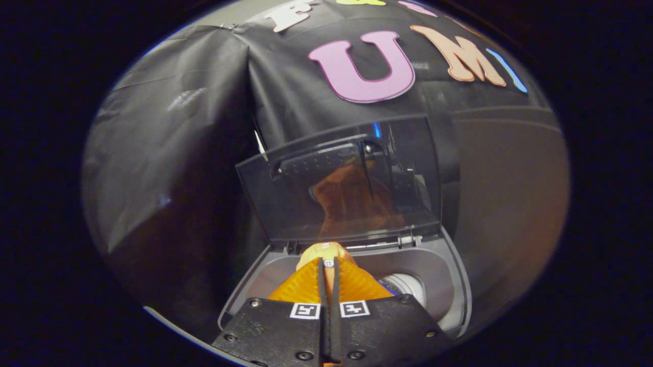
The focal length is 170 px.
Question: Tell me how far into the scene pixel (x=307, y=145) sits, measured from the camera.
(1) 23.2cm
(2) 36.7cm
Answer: 1

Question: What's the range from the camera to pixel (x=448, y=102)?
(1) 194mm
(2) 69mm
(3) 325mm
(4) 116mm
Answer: 3

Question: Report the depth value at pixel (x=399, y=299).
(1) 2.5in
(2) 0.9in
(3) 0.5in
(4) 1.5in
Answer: 1

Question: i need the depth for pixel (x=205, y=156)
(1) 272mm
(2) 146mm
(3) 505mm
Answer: 1

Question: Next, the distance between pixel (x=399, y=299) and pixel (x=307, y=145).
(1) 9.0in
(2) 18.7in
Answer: 1

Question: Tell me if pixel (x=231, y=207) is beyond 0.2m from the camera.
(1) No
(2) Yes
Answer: 2

